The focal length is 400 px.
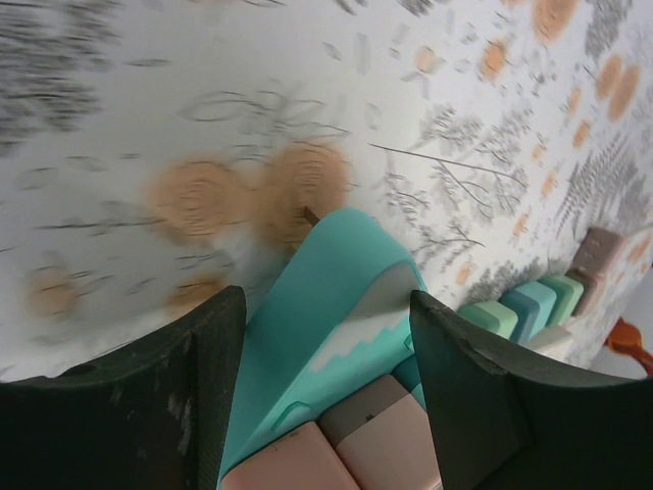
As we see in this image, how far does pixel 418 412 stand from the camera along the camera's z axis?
0.538 feet

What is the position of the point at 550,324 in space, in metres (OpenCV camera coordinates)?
(0.202, 0.069, 0.352)

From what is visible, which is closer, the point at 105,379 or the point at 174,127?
the point at 105,379

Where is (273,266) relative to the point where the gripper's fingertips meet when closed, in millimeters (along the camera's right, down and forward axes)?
(-21, -10, 15)

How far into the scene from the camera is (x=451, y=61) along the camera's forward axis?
0.17 m

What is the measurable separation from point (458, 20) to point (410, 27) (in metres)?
0.03

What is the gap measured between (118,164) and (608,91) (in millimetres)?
324

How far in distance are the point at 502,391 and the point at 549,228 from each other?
0.30 meters

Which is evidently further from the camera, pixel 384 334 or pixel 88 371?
pixel 384 334

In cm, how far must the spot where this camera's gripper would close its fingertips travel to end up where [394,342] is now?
3.8

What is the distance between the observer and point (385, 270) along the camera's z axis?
125mm

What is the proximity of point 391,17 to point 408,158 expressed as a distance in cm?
6.0

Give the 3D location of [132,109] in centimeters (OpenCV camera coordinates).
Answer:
(-5.3, -3.8, 11.0)

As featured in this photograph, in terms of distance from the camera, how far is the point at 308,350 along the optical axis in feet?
0.42

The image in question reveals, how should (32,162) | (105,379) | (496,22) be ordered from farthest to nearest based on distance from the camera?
1. (496,22)
2. (32,162)
3. (105,379)

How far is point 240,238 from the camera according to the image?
14.9 centimetres

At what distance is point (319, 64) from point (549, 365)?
0.12 metres

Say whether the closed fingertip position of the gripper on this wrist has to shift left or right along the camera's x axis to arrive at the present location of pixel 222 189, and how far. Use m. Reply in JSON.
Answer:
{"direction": "left", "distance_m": 0.035}

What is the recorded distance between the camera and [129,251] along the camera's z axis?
126mm

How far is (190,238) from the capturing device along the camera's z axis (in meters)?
0.14

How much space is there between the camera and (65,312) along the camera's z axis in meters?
0.12

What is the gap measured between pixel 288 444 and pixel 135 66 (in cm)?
13.4

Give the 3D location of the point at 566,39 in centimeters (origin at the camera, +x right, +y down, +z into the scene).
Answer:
(13.7, -11.6, 22.2)

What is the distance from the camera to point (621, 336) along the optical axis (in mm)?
726

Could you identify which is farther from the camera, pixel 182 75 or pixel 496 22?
pixel 496 22

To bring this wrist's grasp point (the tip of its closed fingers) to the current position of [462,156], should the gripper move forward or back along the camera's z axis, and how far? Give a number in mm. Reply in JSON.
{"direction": "forward", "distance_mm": 61}

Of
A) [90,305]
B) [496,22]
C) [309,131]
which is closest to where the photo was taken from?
[90,305]
